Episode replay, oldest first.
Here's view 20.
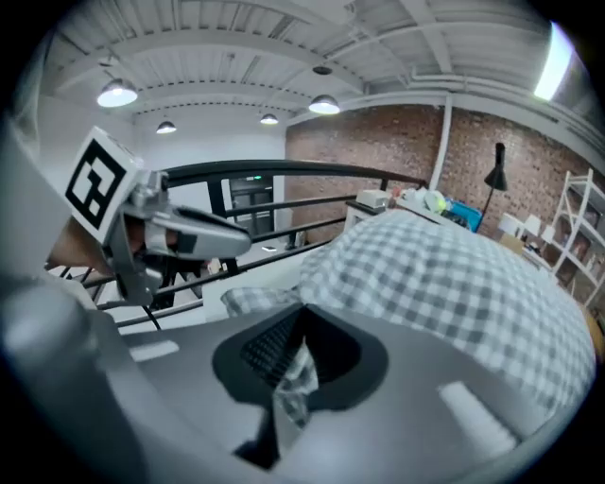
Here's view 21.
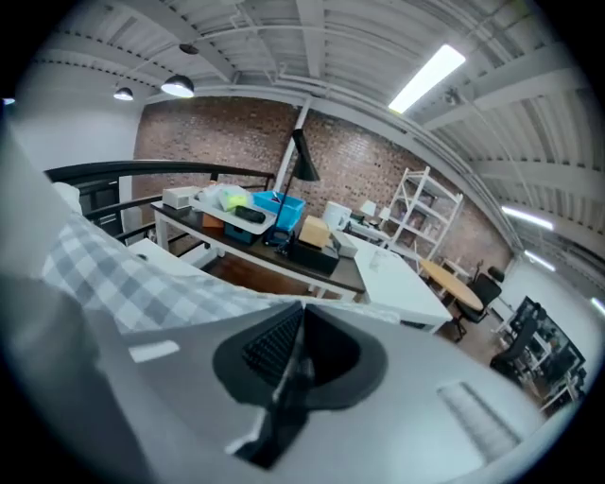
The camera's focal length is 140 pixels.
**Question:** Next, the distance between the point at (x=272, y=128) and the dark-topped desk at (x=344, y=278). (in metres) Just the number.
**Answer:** 2.92

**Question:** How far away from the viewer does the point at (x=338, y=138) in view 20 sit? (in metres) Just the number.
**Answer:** 3.37

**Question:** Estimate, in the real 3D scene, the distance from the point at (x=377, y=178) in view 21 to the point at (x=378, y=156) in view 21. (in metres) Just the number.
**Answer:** 0.41

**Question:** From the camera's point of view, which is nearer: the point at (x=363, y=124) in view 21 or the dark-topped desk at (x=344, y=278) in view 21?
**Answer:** dark-topped desk at (x=344, y=278) in view 21

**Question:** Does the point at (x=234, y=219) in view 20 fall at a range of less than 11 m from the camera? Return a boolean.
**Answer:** True

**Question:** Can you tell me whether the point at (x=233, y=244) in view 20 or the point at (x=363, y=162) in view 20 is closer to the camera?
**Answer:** point at (x=233, y=244) in view 20

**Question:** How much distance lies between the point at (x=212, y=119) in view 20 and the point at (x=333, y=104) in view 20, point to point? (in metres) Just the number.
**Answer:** 4.48

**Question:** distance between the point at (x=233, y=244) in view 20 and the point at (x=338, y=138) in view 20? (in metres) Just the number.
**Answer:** 4.31

